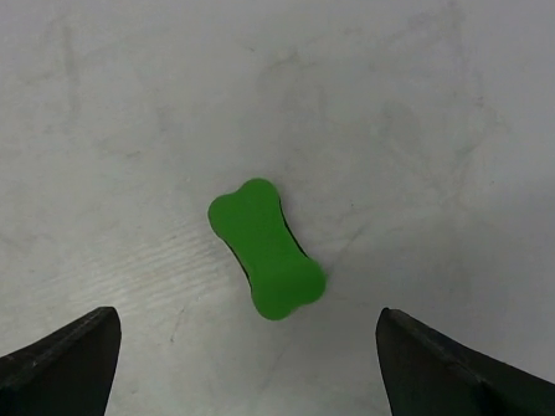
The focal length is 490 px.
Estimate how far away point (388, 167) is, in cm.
27.5
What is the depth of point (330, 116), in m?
0.278
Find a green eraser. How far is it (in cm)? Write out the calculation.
Location: (246, 217)
Opposite edges: (236, 192), (298, 306)
Apparent size = √((298 - 236)² + (306 - 192)²) = 130 px
True size ≈ 6.8 cm
Depth = focal length × true size / apparent size = 490 × 6.8 / 130 = 25.6 cm
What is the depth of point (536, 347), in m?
0.267
